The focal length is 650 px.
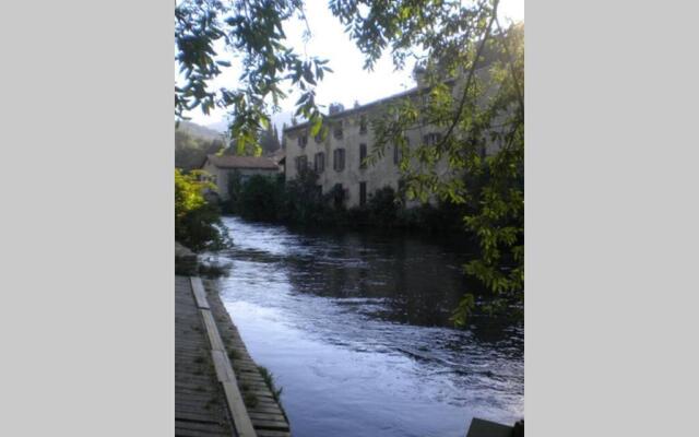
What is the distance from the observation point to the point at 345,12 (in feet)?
16.8

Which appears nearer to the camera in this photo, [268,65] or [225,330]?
[268,65]

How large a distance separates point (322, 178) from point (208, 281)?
29842 millimetres

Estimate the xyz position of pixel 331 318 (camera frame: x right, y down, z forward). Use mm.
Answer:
(-311, 1727, 11281)

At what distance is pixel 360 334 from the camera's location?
10062mm

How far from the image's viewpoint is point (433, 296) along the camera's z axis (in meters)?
13.4

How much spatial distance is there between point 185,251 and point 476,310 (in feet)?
20.1

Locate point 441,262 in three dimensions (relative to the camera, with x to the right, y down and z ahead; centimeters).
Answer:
(269, 129, 1905)

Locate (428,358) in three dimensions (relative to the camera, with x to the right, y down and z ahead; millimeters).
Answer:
(1061, 1881, 8750)

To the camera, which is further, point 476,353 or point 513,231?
point 476,353

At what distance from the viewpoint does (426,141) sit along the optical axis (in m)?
5.19

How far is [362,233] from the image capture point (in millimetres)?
31719

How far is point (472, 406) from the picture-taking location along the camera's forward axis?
6961 mm

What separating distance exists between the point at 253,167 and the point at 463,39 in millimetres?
58114

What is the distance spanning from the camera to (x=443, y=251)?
72.6 ft

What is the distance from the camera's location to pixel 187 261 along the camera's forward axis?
13.2 metres

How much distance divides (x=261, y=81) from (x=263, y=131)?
0.42 metres

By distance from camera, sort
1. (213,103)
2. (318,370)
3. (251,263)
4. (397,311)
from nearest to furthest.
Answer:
(213,103) → (318,370) → (397,311) → (251,263)

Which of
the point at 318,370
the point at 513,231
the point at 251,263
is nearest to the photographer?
the point at 513,231

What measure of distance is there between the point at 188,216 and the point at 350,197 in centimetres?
2380

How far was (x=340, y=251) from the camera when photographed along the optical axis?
2261cm

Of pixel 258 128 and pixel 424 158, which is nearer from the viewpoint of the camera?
pixel 258 128

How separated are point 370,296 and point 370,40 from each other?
876 cm
